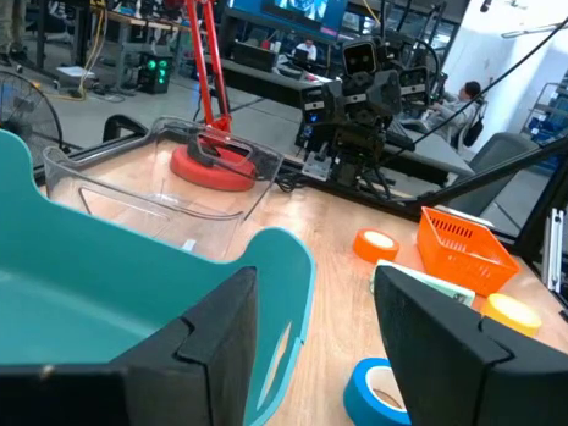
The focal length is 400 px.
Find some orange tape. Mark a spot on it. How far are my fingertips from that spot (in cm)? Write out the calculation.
Where the fingertips would meet: at (314, 279), depth ≈ 11.0 cm
Orange tape: at (376, 247), depth ≈ 53.0 cm
Ahead = object depth − fingertip depth = 53.0 − 11.0 = 42.0 cm
Right of the fingertips ≈ 12.2 cm
Down from the fingertips ≈ 3.0 cm
Total distance = √(ahead² + right² + down²) = √(42.0² + 12.2² + 3.0²) = 43.8 cm
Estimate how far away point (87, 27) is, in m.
4.269
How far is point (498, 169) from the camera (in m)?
0.676
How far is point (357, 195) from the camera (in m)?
0.740
